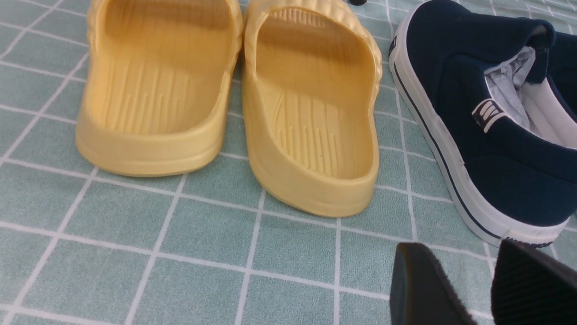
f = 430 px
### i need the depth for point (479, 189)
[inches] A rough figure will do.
11 in or so.

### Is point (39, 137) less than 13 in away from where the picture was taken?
yes

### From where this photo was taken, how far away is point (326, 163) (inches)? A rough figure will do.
I'd say 11 in.

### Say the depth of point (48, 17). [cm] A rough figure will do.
It's 34 cm away.

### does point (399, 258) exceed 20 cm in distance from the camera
no

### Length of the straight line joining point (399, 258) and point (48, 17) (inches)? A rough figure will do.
Straight line: 13 in.

